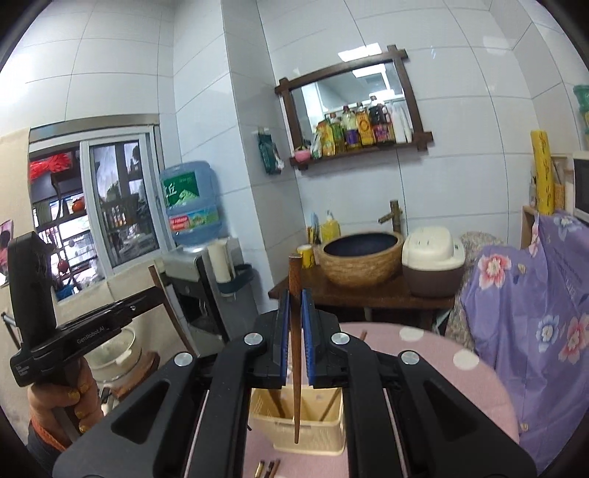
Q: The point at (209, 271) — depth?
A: 92.6 cm or so.
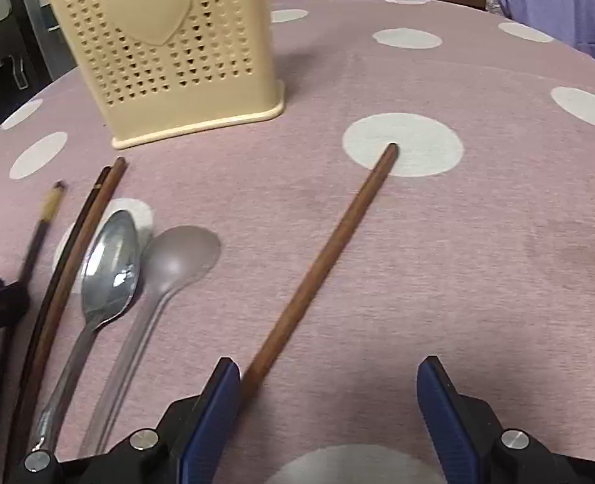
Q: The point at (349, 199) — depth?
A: 18.8 cm or so.
